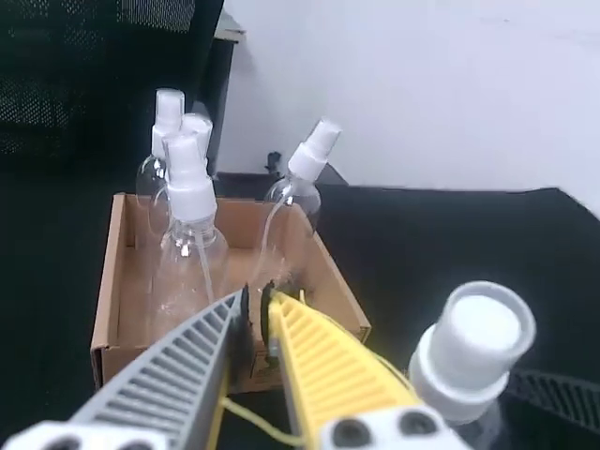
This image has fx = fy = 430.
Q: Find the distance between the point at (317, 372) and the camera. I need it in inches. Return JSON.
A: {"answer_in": 3.7}
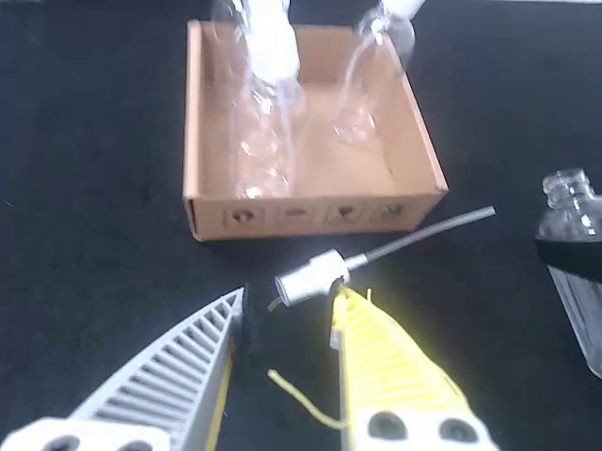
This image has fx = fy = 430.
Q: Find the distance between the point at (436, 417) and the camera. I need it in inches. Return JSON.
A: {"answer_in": 3.0}
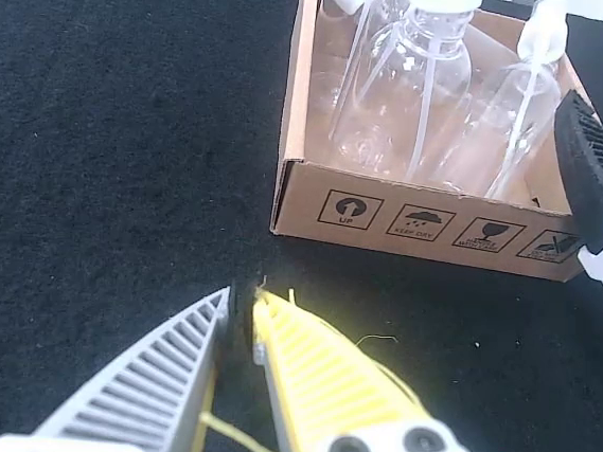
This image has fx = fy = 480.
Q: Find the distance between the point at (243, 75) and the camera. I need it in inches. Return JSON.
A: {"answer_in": 11.2}
